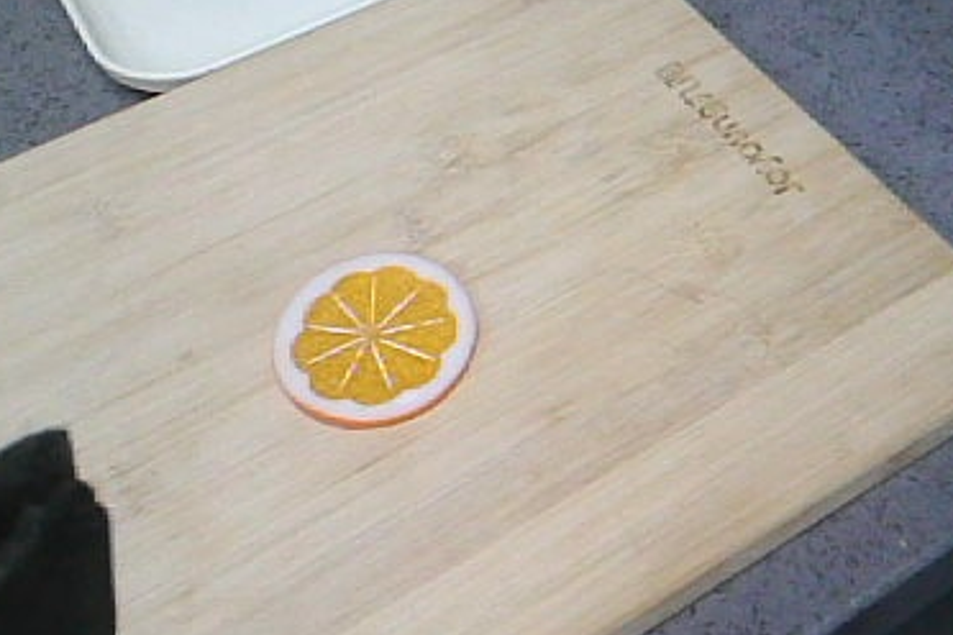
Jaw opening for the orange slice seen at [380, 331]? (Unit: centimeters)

roughly 5.6 centimeters

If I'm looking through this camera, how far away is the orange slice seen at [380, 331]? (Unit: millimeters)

Estimated at 356 millimeters.

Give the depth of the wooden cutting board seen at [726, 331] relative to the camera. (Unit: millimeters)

The wooden cutting board seen at [726, 331] sits about 355 millimeters away.

